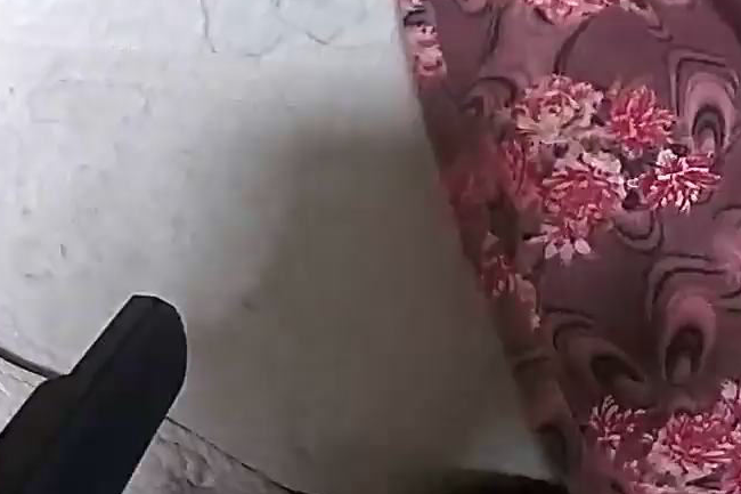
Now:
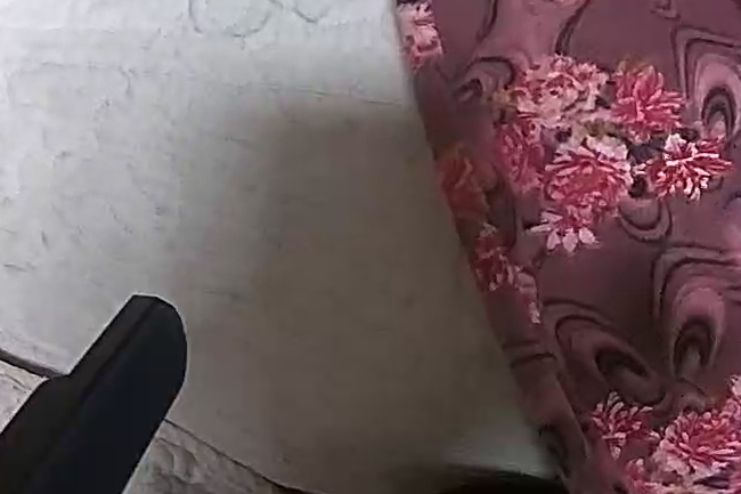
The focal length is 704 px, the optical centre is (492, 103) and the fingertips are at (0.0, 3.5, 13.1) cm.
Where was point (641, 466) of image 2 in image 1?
[635, 467]
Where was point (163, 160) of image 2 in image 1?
[179, 174]
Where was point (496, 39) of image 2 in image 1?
[497, 59]
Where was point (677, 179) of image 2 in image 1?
[669, 193]
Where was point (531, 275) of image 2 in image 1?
[532, 282]
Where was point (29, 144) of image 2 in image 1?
[47, 157]
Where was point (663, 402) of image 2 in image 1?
[656, 405]
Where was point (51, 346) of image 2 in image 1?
[67, 352]
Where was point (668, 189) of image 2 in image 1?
[660, 202]
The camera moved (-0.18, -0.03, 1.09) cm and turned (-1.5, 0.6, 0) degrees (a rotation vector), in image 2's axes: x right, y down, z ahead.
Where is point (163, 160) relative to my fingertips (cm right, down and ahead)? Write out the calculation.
Same point in image 1: (179, 174)
Lens distortion: too large to triangulate
Depth ≈ 22.2 cm
Right of the camera ≈ -11.2 cm
Down from the camera ≈ 1.9 cm
From the fingertips = (right, down, depth) − fingertips = (-11.2, 1.9, 22.2) − (0.0, 3.5, 13.1) = (-11.2, -1.6, 9.1) cm
Is that point where the fingertips would close? no
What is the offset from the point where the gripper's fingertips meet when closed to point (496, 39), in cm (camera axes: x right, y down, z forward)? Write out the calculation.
Same point in image 1: (497, 59)
Lens distortion: small
Without the rotation = (497, 59) rotated by (1.5, -0.6, 0) degrees = (490, 40)
Parallax in x = 490 − 496 = -6 px, too small to triangulate
Depth ≈ 20.7 cm
Right of the camera = (x − centre x) × depth ÷ focal length = (496 − 492) × 20.7 ÷ 704 = 0.1 cm
Down from the camera = (y − centre y) × depth ÷ focal length = (39 − 103) × 20.7 ÷ 704 = -1.9 cm
From the fingertips = (right, down, depth) − fingertips = (0.1, -1.9, 20.7) − (0.0, 3.5, 13.1) = (0.1, -5.4, 7.6) cm
Is that point where the fingertips would close? no
